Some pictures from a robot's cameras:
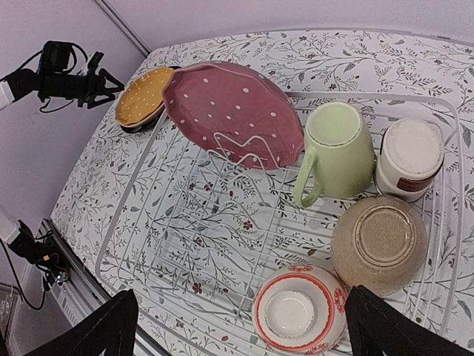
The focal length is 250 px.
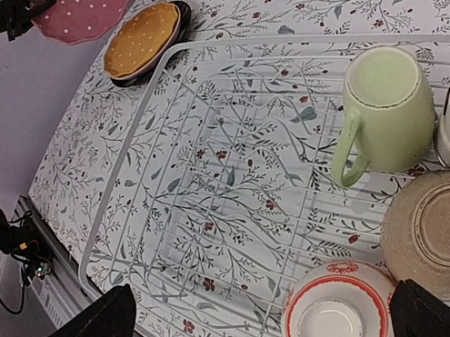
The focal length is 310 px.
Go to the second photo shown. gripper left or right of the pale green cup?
left
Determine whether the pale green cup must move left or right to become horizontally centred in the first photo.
left
